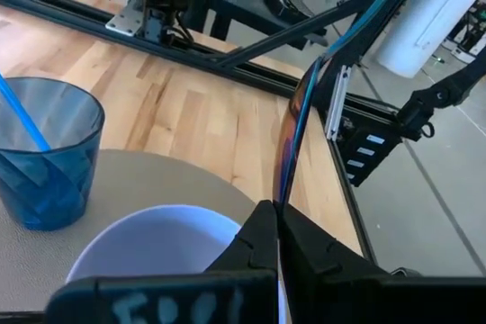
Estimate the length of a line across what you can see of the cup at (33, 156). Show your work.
Physical size ≈ 12.9 cm
Edges: (33, 77), (33, 229)
Size in pixels = 229 - 77 = 152 px
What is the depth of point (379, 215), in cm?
178.4
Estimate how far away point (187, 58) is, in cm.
55.7
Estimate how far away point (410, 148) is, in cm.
256.5
